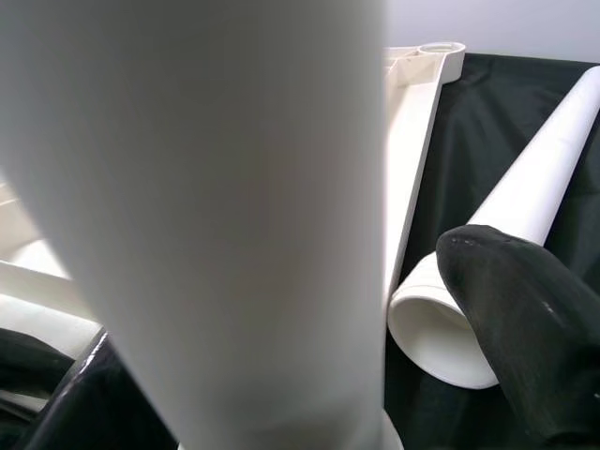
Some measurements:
From where this photo was taken, how far away is the spot at pixel (x=506, y=340)? Report lengths in cm. Reply in plain English. Answer: I'd estimate 7.1 cm.
From where this photo was taken, how far away is the spot at pixel (x=171, y=235)? Report lengths in cm. Reply in plain English. Answer: I'd estimate 6.6 cm.
From where this photo was taken, how far away is the spot at pixel (x=459, y=239)? Report lengths in cm. Reply in plain English. Answer: I'd estimate 9.1 cm.
From where this photo was taken, how far away is the spot at pixel (x=132, y=212)? Report lengths in cm. Reply in plain English. Answer: I'd estimate 7.1 cm.
